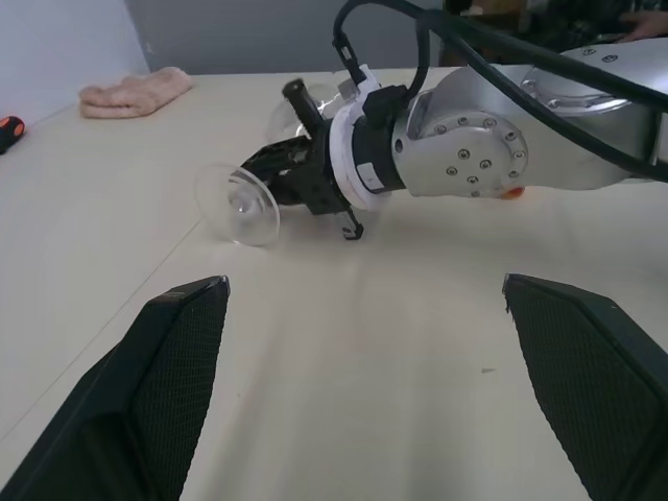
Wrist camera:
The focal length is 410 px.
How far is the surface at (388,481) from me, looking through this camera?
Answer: 17.5 cm
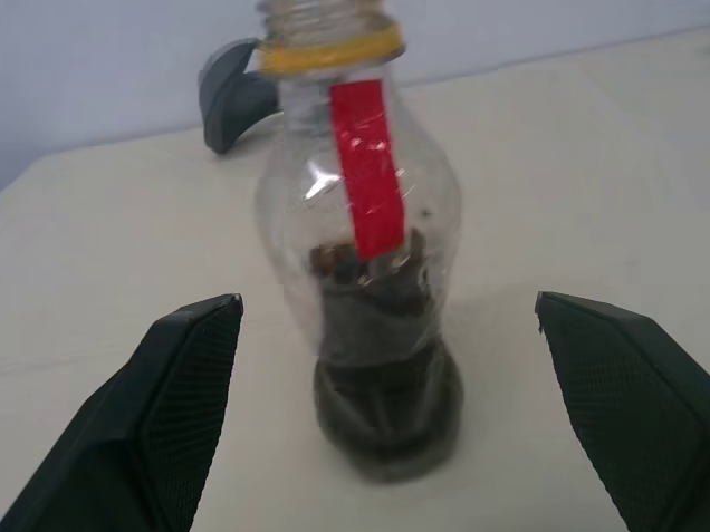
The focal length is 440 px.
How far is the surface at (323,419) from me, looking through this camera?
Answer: 17.4 cm
